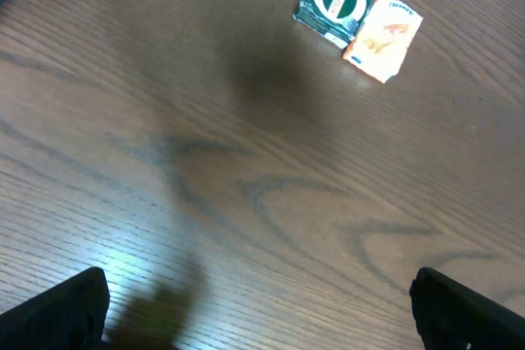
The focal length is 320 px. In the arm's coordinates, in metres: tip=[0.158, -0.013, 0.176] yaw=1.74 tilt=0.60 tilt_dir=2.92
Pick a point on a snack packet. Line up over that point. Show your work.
Snack packet: pixel (376, 52)
Where the gripper would land: (202, 233)
Gap right in the picture ≈ 0.156 m
Gap up in the picture ≈ 0.170 m
Picture right, in the arm's axes = (cos(yaw), sin(yaw)) = (cos(1.74), sin(1.74)) = (-0.168, 0.986)
Picture up, in the arm's axes = (-sin(yaw), cos(yaw)) = (-0.986, -0.168)
Move = gap right · picture right + gap up · picture up = 0.156 · (-0.168, 0.986) + 0.170 · (-0.986, -0.168) = (-0.194, 0.125) m
Goal = tip + move = (0.158, -0.013) + (-0.194, 0.125) = (-0.036, 0.112) m
Distance to move = √((-0.194)² + 0.125²) = 0.231 m
Lined up before the move (within 0.02 m)? 0.231 ≥ 0.02, so no
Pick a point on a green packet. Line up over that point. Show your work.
Green packet: pixel (333, 17)
Where the gripper would land: (202, 233)
Gap right in the picture ≈ 0.113 m
Gap up in the picture ≈ 0.199 m
Picture right, in the arm's axes = (cos(yaw), sin(yaw)) = (cos(1.74), sin(1.74)) = (-0.168, 0.986)
Picture up, in the arm's axes = (-sin(yaw), cos(yaw)) = (-0.986, -0.168)
Move = gap right · picture right + gap up · picture up = 0.113 · (-0.168, 0.986) + 0.199 · (-0.986, -0.168) = (-0.215, 0.078) m
Goal = tip + move = (0.158, -0.013) + (-0.215, 0.078) = (-0.057, 0.065) m
Distance to move = √((-0.215)² + 0.078²) = 0.229 m
Lined up before the move (within 0.02 m)? 0.229 ≥ 0.02, so no
